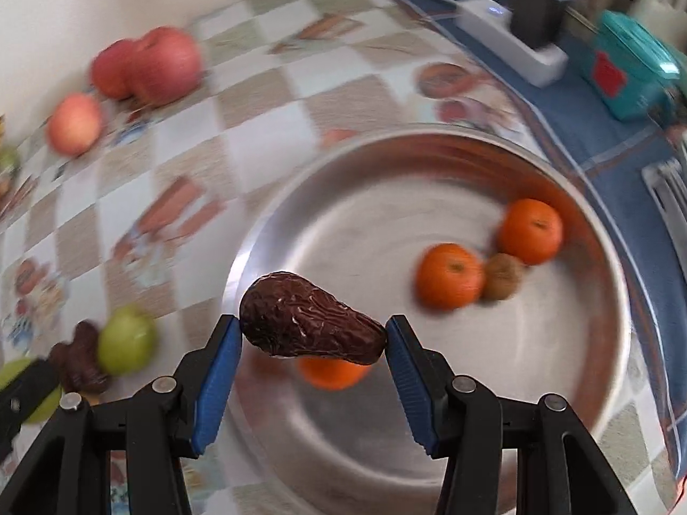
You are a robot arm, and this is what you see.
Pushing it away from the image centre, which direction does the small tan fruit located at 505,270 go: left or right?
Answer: right
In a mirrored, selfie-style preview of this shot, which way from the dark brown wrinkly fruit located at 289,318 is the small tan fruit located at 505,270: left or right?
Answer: left
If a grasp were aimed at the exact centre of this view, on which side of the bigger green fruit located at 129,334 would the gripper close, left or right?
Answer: right
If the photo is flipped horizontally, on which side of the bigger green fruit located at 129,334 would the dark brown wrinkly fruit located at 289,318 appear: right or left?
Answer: left
